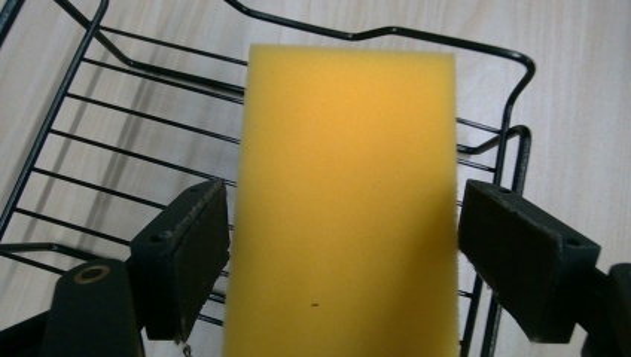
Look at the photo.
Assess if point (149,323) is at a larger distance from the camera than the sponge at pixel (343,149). Nope.
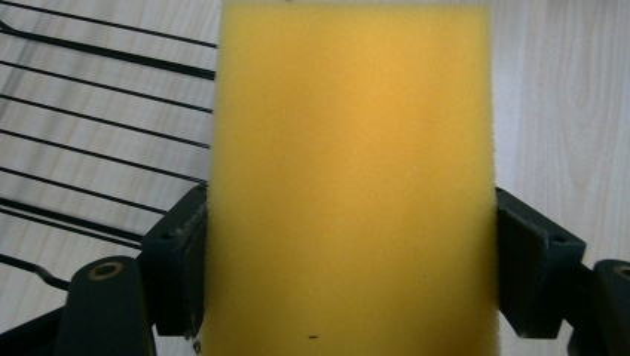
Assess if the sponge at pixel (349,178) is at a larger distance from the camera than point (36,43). Nope.
